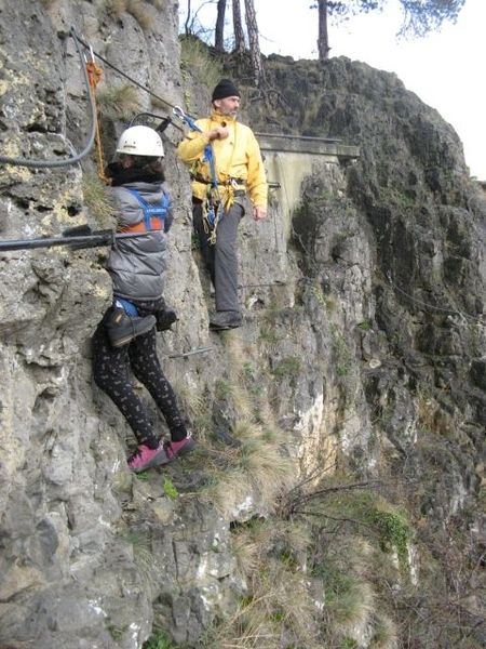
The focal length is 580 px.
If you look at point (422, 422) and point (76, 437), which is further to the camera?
point (422, 422)

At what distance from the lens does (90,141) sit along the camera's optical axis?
3381mm

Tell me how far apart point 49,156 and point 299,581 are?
11.8 feet

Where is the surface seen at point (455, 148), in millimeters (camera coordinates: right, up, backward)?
(4464, 3691, -12266)

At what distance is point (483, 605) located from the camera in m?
6.97

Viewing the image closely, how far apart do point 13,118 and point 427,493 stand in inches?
317

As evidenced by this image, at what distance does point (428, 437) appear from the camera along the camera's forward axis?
32.3 feet

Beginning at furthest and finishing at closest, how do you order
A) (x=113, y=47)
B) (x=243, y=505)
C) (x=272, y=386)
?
(x=272, y=386)
(x=113, y=47)
(x=243, y=505)

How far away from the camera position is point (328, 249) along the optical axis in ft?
33.6

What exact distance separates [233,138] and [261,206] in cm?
70

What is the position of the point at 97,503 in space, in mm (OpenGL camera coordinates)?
(-904, -1113, -3631)

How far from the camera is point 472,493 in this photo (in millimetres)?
9539

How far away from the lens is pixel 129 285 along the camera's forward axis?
394 cm

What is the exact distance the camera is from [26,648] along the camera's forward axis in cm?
275

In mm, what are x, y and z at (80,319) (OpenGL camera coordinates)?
(-964, 29, -3459)

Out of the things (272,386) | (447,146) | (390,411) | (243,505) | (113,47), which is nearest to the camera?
(243,505)

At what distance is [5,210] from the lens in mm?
3076

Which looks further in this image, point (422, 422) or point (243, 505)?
point (422, 422)

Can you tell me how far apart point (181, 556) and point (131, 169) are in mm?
2676

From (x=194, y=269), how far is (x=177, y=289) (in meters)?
0.41

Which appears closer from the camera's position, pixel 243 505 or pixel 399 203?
pixel 243 505

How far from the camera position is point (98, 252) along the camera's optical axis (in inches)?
143

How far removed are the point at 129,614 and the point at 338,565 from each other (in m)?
2.87
